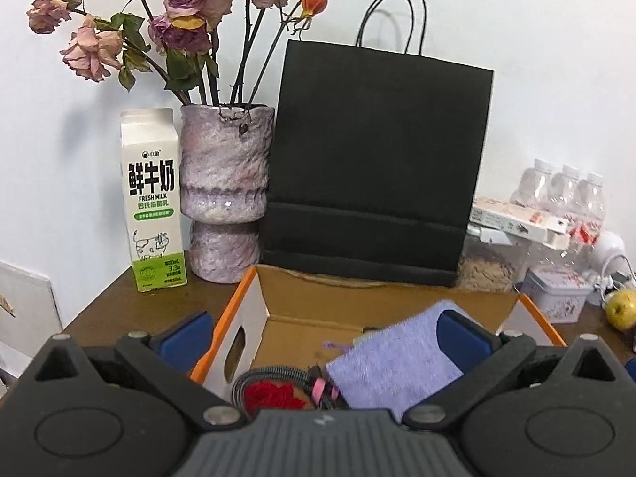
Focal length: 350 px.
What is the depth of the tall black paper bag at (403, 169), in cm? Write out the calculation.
True size: about 25.4 cm
Edges: (271, 150), (476, 180)
Size in the image = sqrt((476 - 271)^2 + (180 - 150)^2) = 207 px
Distance = focal length * true size / size in the image = 350 * 25.4 / 207 = 42.9 cm
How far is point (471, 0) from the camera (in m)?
0.426
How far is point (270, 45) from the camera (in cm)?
46.9
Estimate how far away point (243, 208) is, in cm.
43.4
